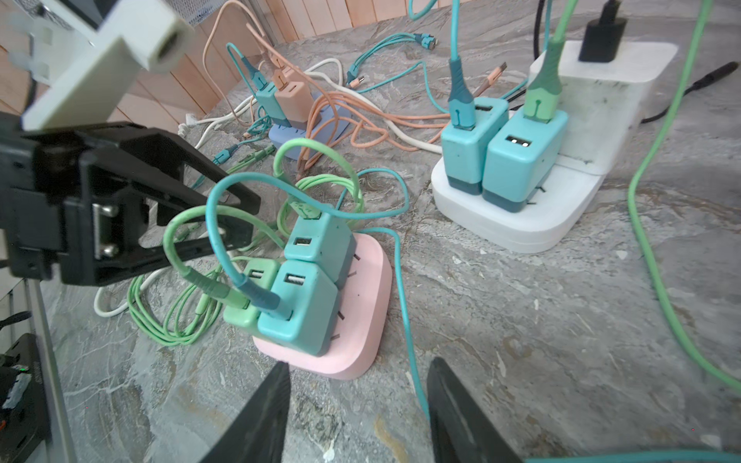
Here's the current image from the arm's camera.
- A graduated filter darkens the photo progressively toward its top edge. Which of the teal charger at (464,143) or the teal plug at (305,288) gets darkened more?
- the teal charger
- A scan reads the image's pixels row by row starting from the top. Which does it reach first, the teal charger or the teal plug?
- the teal charger
- If you push the teal charger sideways from its left side, as seen from the camera, does it move away from the gripper or toward the gripper?
- away from the gripper
- To grab the teal charger, should the gripper head left or right in the camera's view?
- right
